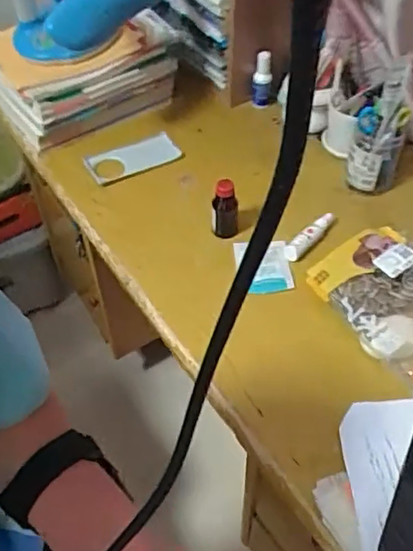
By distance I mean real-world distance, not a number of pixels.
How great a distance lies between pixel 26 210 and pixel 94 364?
0.516 metres

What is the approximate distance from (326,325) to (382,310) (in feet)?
0.275

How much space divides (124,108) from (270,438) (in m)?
0.751

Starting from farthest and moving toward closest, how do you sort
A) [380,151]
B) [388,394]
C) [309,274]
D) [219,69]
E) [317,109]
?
[219,69] → [317,109] → [380,151] → [309,274] → [388,394]

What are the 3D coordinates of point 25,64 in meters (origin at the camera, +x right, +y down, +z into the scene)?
(-0.347, -0.405, 1.124)

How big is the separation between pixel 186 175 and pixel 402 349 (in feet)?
1.694

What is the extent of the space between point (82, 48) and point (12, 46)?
0.447 ft

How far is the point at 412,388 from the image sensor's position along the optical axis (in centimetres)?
71.8

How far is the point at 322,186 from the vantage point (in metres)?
1.046

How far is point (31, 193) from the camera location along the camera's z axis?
1503 millimetres

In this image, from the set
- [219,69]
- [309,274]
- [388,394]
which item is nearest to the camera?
[388,394]

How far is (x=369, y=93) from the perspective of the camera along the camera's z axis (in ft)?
3.228

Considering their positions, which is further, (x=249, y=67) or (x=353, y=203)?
(x=249, y=67)

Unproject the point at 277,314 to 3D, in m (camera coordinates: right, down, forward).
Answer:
(0.106, 0.058, 0.850)

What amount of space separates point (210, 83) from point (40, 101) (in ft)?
1.236

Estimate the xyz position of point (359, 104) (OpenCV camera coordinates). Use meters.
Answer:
(0.266, -0.296, 1.003)

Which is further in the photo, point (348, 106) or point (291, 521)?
point (348, 106)

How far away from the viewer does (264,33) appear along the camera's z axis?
1.084 meters

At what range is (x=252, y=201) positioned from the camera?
42.91 inches

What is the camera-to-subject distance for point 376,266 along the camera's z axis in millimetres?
837

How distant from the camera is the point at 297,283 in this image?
0.869 m

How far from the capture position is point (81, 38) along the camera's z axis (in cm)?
116.9
